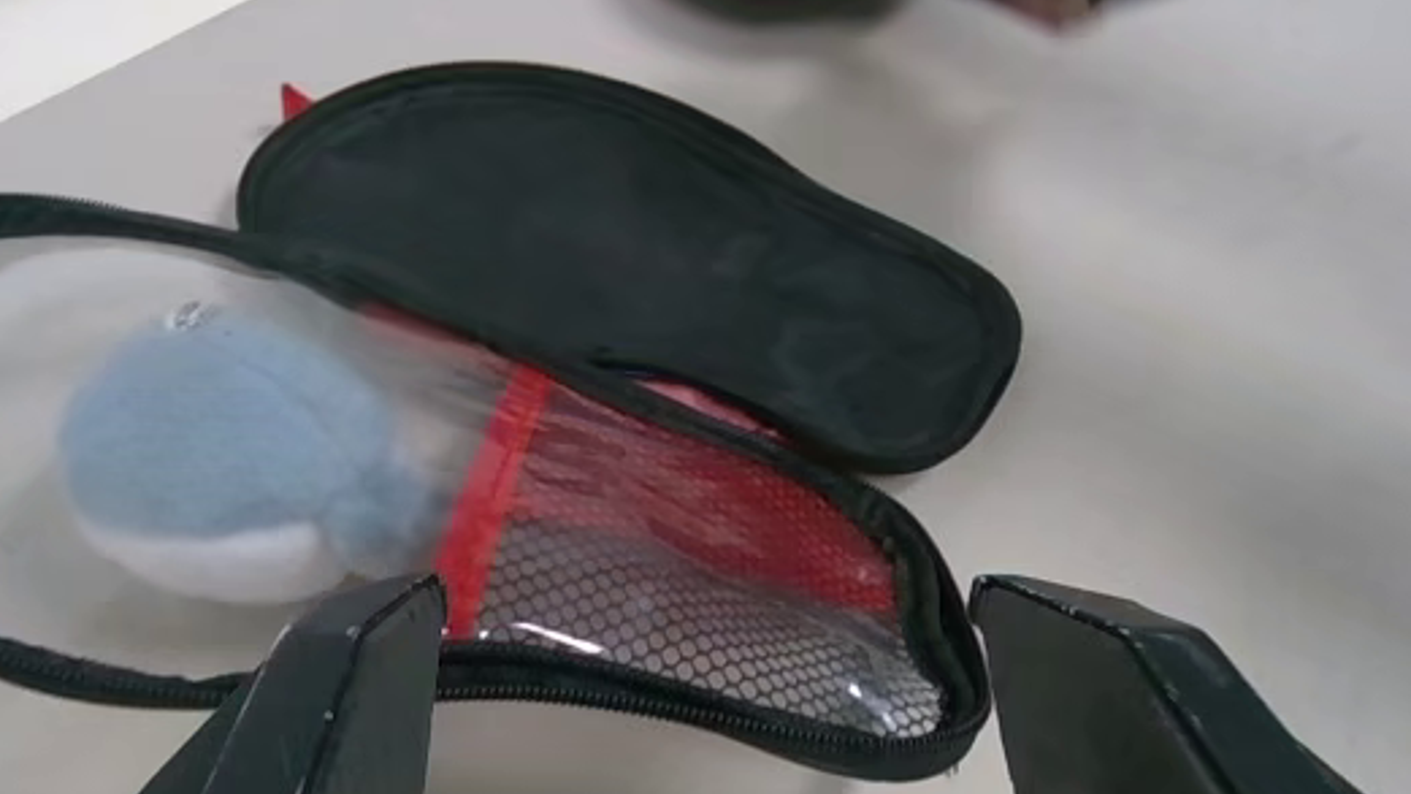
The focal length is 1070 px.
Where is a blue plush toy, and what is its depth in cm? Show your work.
Position in the image: (220, 451)
Edge pixels: (188, 595), (314, 343)
Size in pixels = sqrt((314 - 188)**2 + (595 - 343)**2) = 282 px
Real size ~ 6.3 cm
Depth = focal length * real size / size in pixels = 1070 * 6.3 / 282 = 23.9 cm
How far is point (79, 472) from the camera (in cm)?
22.5
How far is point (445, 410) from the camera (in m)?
0.25
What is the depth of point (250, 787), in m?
0.06
